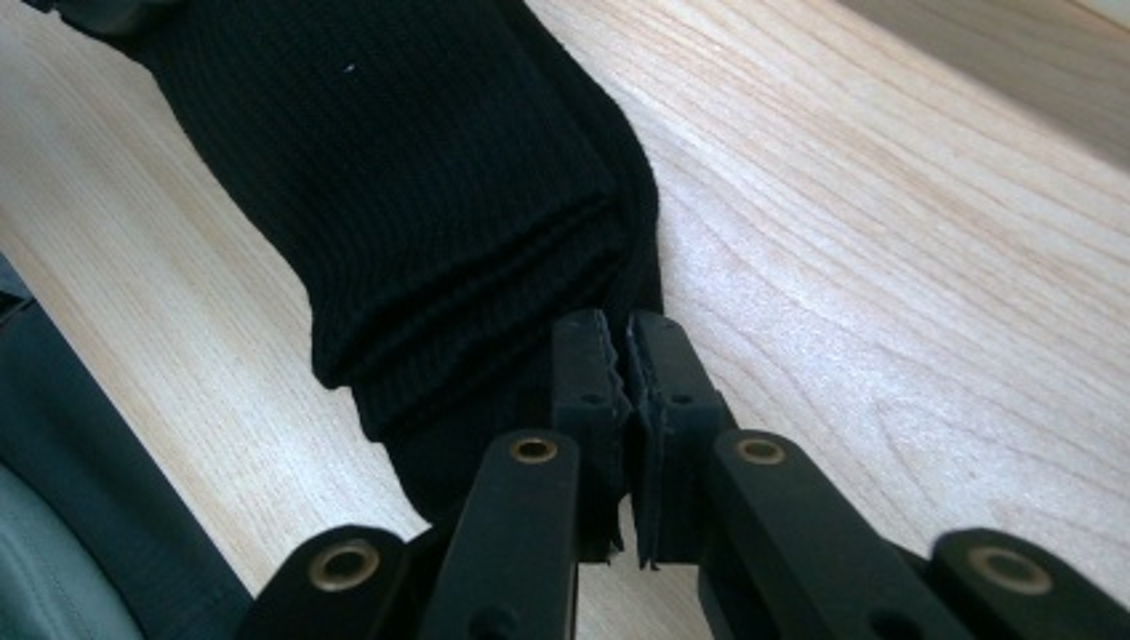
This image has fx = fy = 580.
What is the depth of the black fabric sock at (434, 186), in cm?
12.6
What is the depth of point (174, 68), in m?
0.123
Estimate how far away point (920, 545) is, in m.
0.112
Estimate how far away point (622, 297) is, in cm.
11.1
